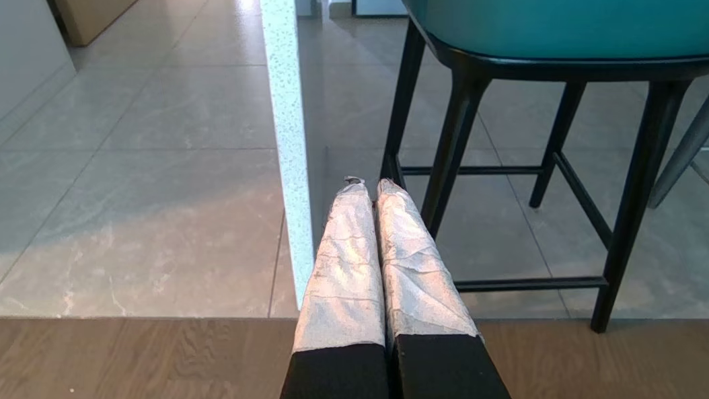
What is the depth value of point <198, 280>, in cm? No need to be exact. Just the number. 94
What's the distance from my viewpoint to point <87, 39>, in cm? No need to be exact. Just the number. 196
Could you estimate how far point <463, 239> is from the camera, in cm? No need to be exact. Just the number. 106
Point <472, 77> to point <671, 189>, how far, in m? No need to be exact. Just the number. 0.99
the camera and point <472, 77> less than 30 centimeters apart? Nope.
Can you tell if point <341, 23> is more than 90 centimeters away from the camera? Yep.
